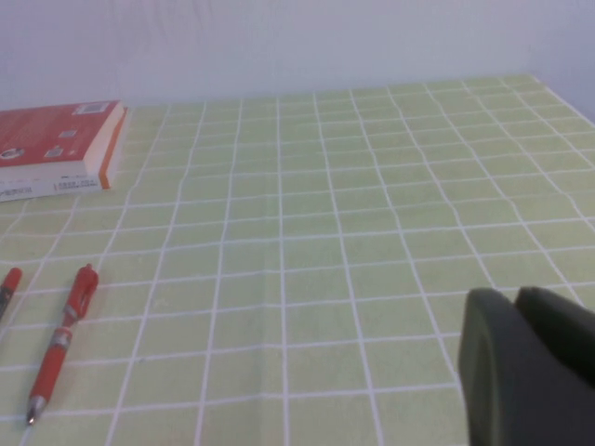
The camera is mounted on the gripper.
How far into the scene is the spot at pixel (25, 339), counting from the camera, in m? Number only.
0.377
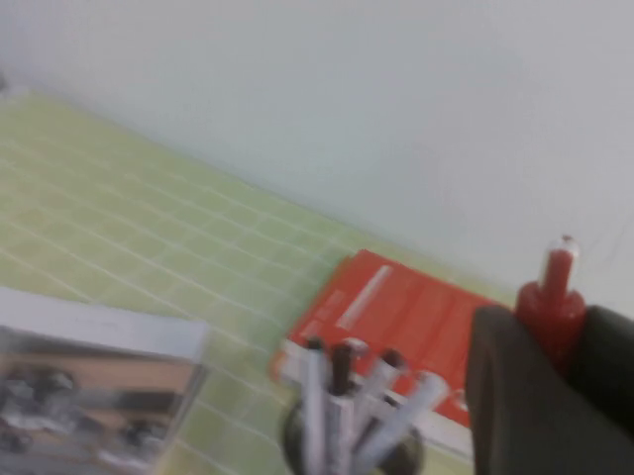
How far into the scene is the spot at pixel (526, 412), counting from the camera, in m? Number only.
0.081
